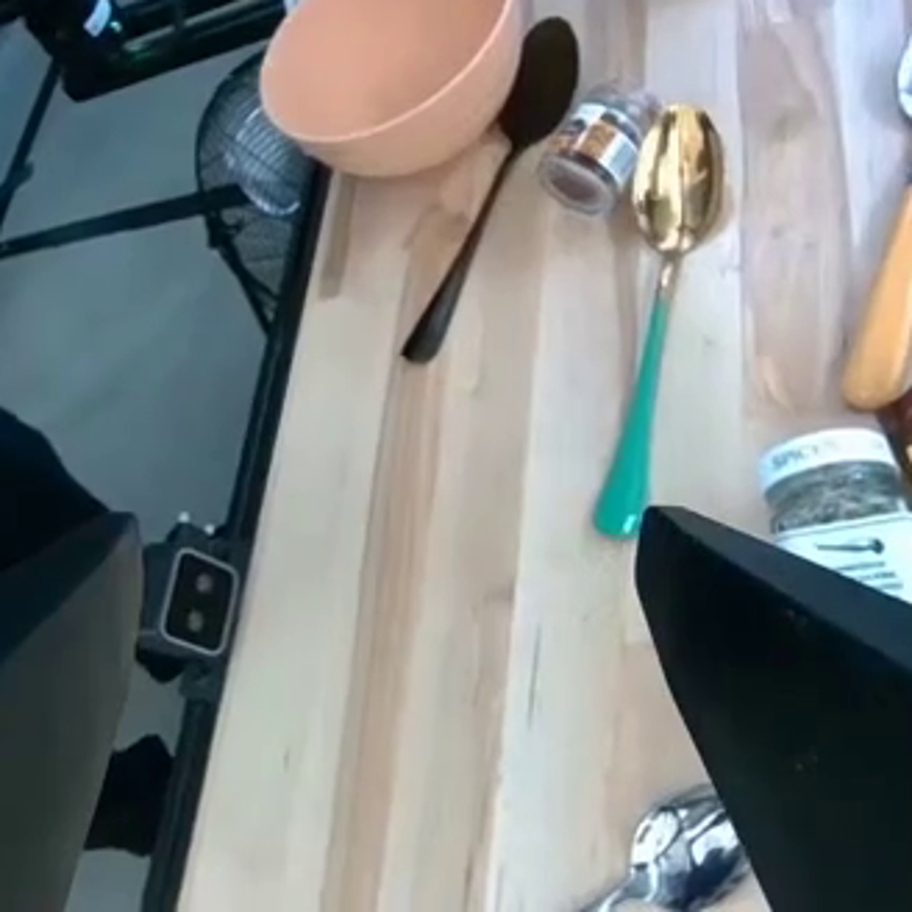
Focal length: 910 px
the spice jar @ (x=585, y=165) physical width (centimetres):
3.9
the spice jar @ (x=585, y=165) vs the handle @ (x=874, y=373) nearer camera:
handle
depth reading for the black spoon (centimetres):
48.5
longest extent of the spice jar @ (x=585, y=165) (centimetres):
6.1
